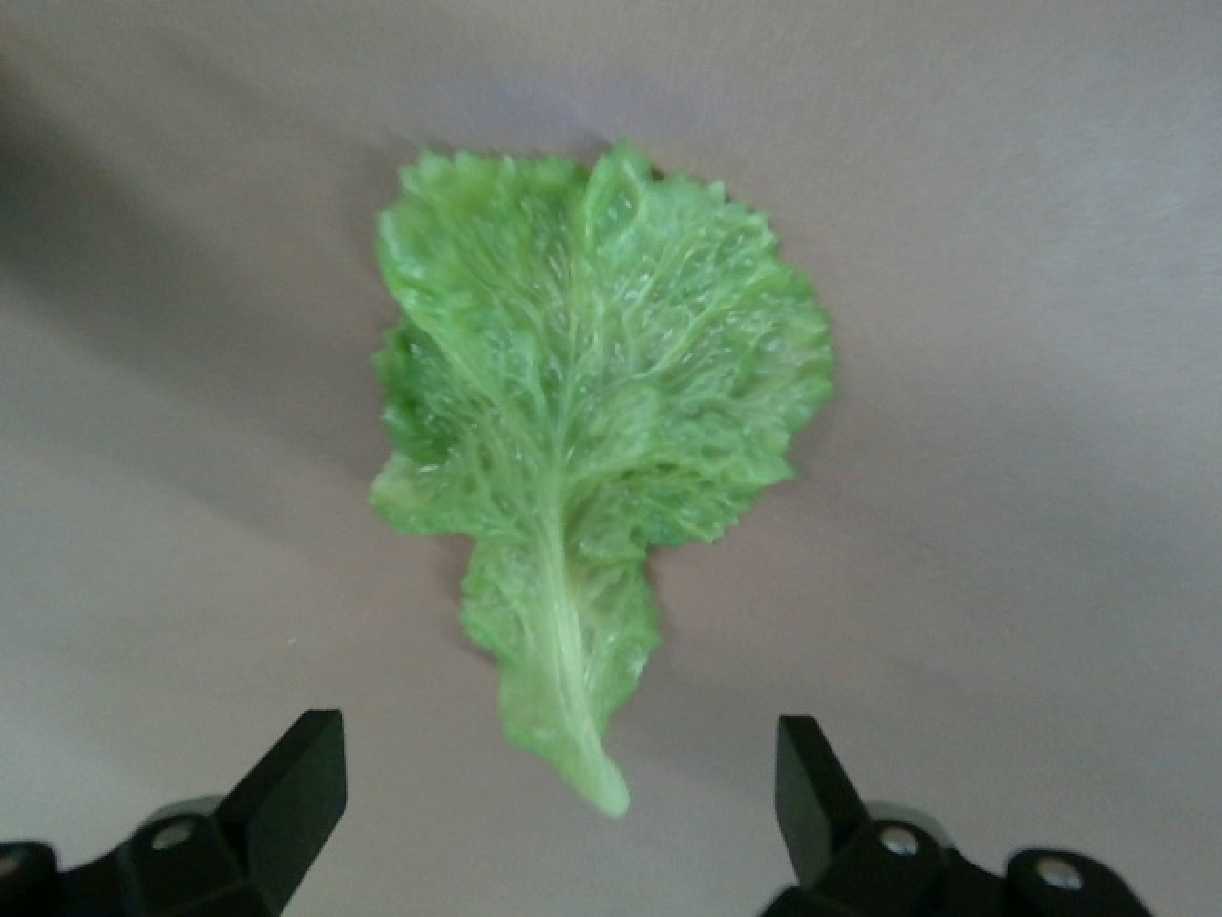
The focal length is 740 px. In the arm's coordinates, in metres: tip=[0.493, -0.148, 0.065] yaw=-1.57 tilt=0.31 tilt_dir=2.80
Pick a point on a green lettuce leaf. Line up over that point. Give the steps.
Green lettuce leaf: at (590, 421)
Going straight down, the gripper lands at: (589, 625)
Offset right in the image ≈ 0.002 m
Offset up in the image ≈ 0.058 m
Image right, in the arm's axes = (cos(yaw), sin(yaw)) = (cos(-1.57), sin(-1.57)) = (0.001, -1.000)
Image up, in the arm's axes = (-sin(yaw), cos(yaw)) = (1.000, 0.001)
Move = offset right × image right + offset up × image up = 0.002 × (0.001, -1.000) + 0.058 × (1.000, 0.001) = (0.058, -0.002) m
New position = tip + move = (0.493, -0.148) + (0.058, -0.002) = (0.551, -0.150) m
Length of the move = √(0.058² + (-0.002)²) = 0.058 m
Lined up before moving (within 0.02 m)? 0.058 ≥ 0.02, so no
